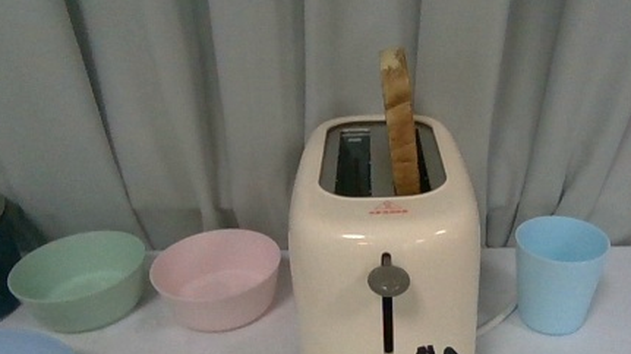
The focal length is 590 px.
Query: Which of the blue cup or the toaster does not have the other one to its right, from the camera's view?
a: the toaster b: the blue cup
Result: b: the blue cup
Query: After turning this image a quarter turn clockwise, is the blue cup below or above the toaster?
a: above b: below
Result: b: below
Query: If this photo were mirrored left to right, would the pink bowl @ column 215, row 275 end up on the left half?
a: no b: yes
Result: a: no
